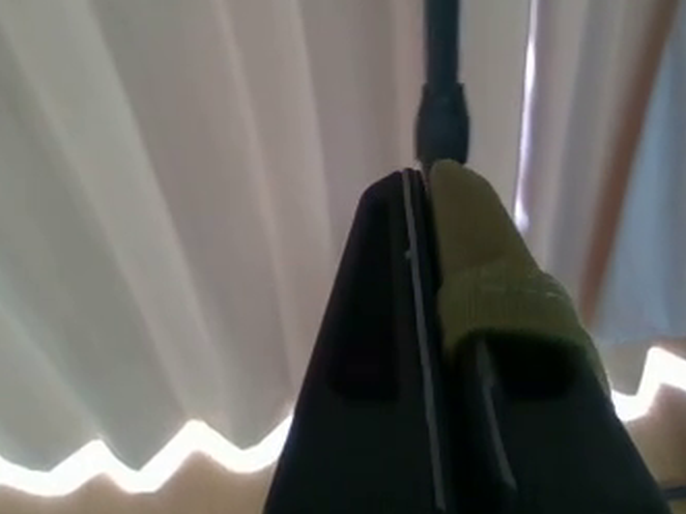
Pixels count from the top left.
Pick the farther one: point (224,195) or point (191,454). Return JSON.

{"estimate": "point (191,454)"}

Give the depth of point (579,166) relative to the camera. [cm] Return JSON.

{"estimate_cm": 65.2}

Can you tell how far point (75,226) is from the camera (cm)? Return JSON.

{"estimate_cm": 66.1}

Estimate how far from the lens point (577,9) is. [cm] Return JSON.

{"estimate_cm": 52.5}

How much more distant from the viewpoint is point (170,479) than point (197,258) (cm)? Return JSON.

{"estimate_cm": 39.2}

